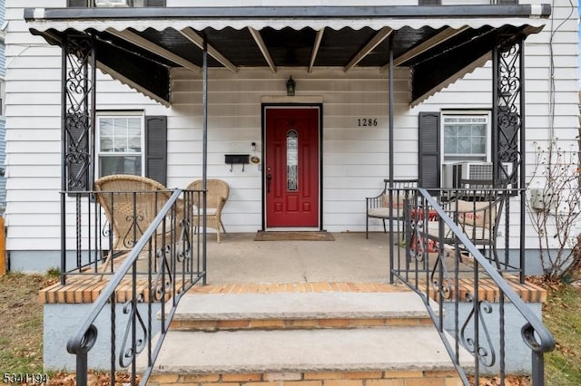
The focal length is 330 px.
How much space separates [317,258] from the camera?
3.75 metres

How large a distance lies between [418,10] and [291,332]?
2.77 m

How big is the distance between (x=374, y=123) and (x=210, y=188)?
9.49 feet

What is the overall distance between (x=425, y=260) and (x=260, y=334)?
136cm

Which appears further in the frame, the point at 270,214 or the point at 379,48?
the point at 270,214

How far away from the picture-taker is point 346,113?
17.8ft

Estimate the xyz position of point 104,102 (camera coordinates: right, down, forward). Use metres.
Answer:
(-2.99, -1.45, 5.30)

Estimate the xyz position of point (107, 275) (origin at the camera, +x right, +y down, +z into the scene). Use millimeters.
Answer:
(-1666, 756, 3002)

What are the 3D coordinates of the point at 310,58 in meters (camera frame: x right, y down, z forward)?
(0.28, -1.85, 4.54)

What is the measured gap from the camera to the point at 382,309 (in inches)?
93.6

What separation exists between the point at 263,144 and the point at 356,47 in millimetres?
2140

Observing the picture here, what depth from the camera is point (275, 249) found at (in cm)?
421

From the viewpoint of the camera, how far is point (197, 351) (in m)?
2.12

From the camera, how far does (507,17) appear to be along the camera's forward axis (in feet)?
8.94

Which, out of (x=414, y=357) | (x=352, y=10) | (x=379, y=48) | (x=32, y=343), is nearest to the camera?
(x=414, y=357)

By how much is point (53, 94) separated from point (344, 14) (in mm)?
4879

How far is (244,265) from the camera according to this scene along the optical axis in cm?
350

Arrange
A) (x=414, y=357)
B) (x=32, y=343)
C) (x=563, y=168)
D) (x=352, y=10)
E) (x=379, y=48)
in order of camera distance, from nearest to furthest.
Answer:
(x=414, y=357) → (x=352, y=10) → (x=32, y=343) → (x=379, y=48) → (x=563, y=168)

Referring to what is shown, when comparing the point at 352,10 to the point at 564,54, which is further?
the point at 564,54

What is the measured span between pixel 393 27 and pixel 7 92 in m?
5.80

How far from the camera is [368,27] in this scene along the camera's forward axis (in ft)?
10.2

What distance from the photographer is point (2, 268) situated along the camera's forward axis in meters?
5.14
